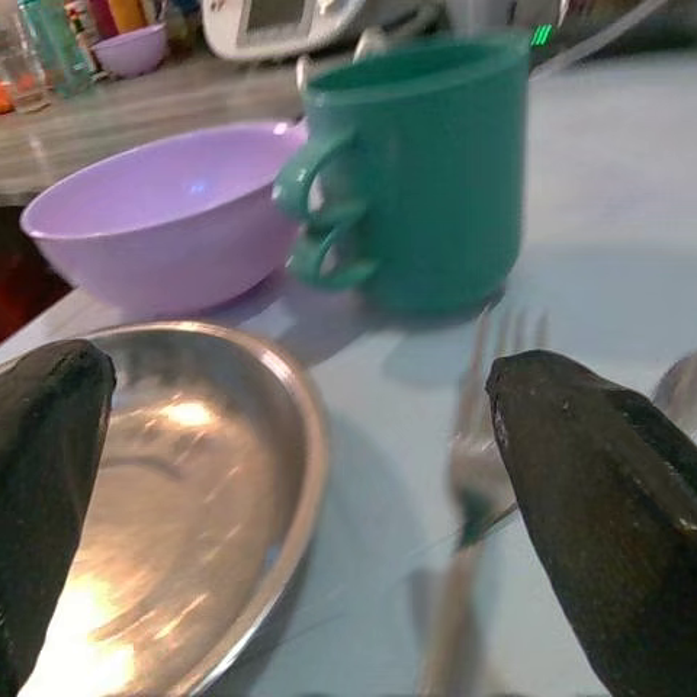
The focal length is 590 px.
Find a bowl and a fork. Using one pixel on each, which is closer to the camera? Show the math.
Bowl: pixel (129, 54), depth ≈ 93.6 cm
Fork: pixel (481, 487), depth ≈ 16.4 cm
Compare the depths: 16.4 < 93.6
Closer: fork
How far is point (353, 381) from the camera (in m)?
0.217
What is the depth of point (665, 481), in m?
0.061
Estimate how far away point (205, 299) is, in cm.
25.8
